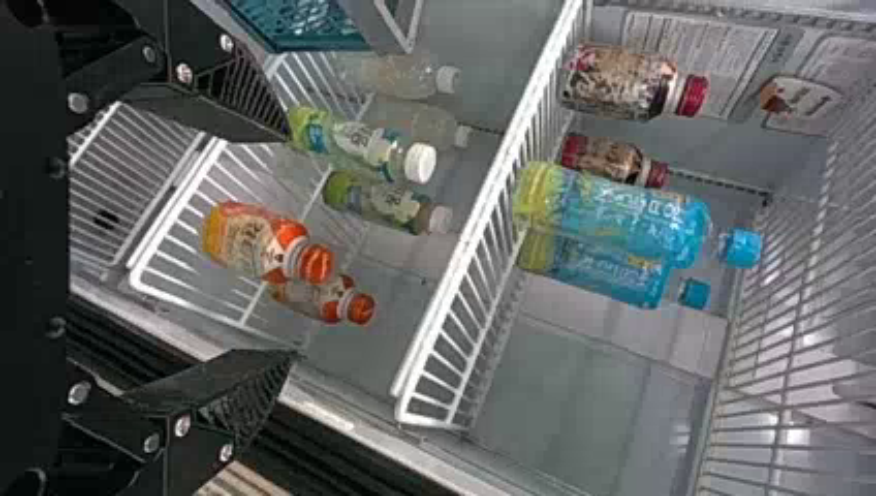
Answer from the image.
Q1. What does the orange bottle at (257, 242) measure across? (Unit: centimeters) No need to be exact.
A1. ~6 cm

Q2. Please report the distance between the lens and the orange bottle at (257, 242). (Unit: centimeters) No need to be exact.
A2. ~43 cm

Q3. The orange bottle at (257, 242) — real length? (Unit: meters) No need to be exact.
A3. ~0.14 m

